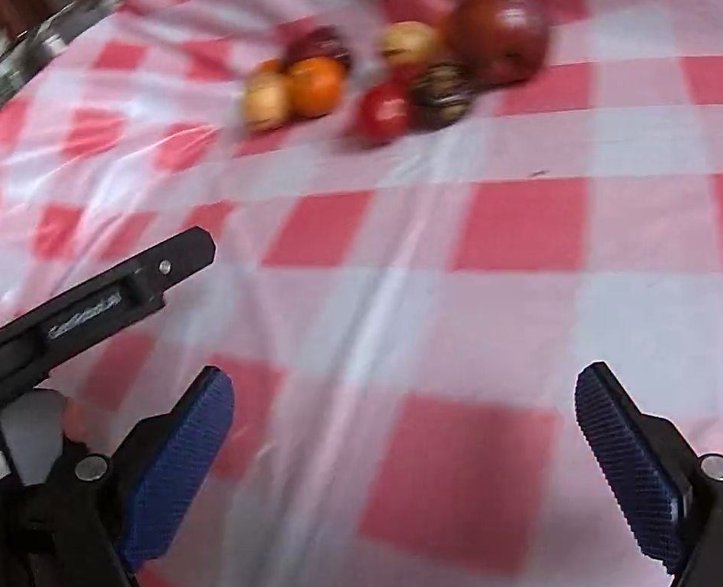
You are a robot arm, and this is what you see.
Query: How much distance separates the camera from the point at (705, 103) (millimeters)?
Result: 177 millimeters
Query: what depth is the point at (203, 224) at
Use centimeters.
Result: 32.3 centimeters
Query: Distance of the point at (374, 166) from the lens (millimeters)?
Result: 266 millimeters
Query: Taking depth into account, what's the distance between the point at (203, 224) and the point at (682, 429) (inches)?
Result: 12.2 inches
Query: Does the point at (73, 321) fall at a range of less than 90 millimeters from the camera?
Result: Nope
